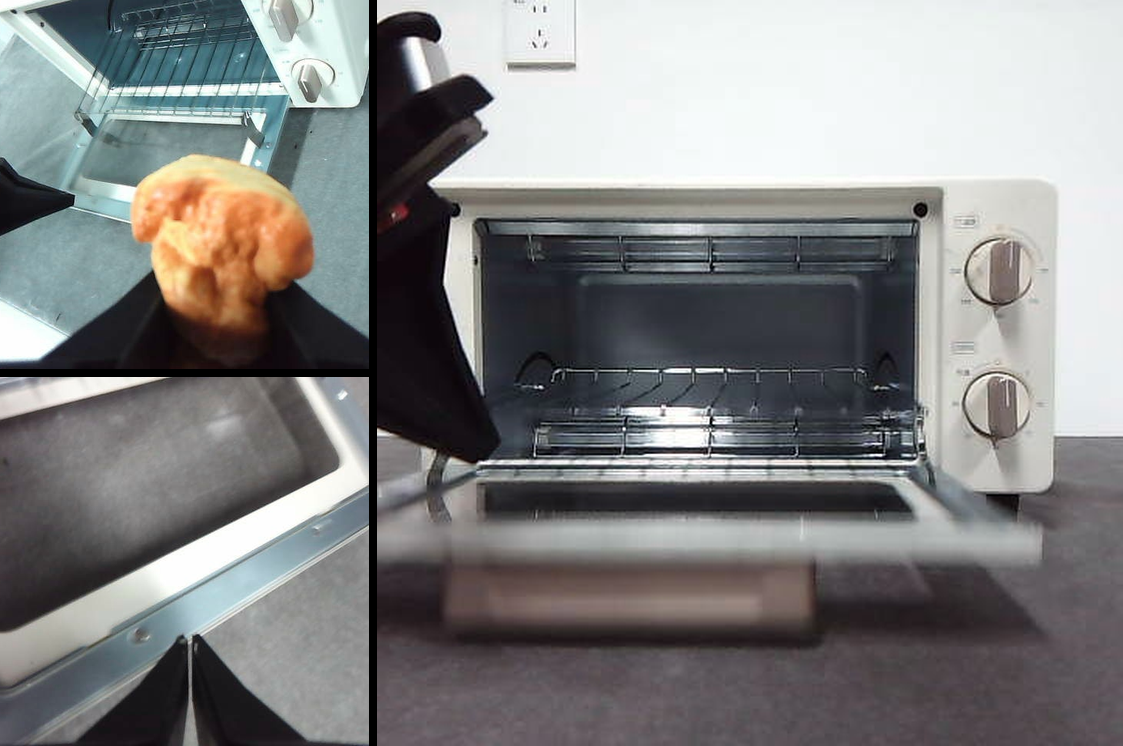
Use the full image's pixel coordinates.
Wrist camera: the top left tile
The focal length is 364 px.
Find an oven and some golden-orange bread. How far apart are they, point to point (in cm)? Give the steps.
Oven: at (337, 29), depth ≈ 26.5 cm
Golden-orange bread: at (220, 239), depth ≈ 8.2 cm
Difference in the image plane ≈ 14.8 cm
Depth difference = 26.5 - 8.2 = 18.3 cm
Straight-line distance = sqrt(difference in the image plane^2 + depth difference^2) = sqrt(14.8^2 + 18.3^2) = 23.5 cm
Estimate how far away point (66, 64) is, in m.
0.48
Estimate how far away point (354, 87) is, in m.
0.32
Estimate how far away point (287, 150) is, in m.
0.39
